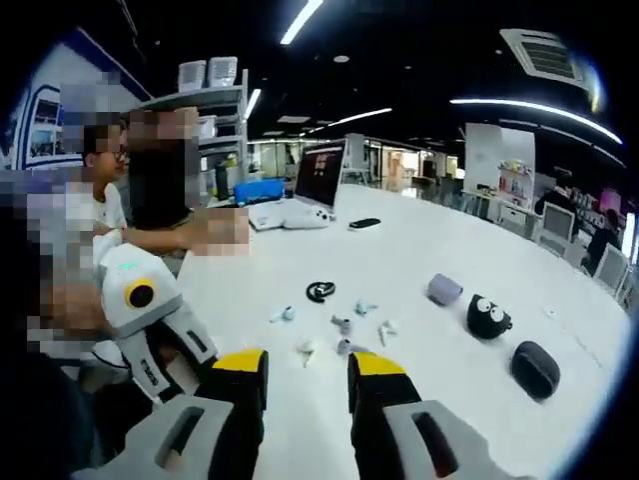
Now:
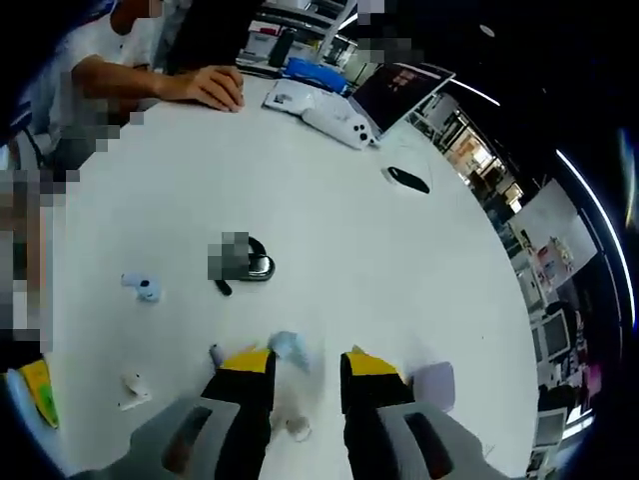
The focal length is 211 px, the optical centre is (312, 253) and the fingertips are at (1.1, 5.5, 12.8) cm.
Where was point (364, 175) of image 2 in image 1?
[341, 236]
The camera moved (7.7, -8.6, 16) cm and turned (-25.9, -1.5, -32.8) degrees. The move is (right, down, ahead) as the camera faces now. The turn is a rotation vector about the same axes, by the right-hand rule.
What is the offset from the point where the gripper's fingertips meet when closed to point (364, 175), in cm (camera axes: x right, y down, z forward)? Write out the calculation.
Same point in image 1: (341, 236)
Lens distortion: too large to triangulate
Depth ≈ 30.2 cm
Right of the camera ≈ 8.1 cm
Down from the camera ≈ -11.9 cm
Offset = (right, down, depth) - fingertips = (8.1, -11.9, 30.2) - (1.1, 5.5, 12.8) = (7.0, -17.4, 17.4) cm
Between the fingers? no
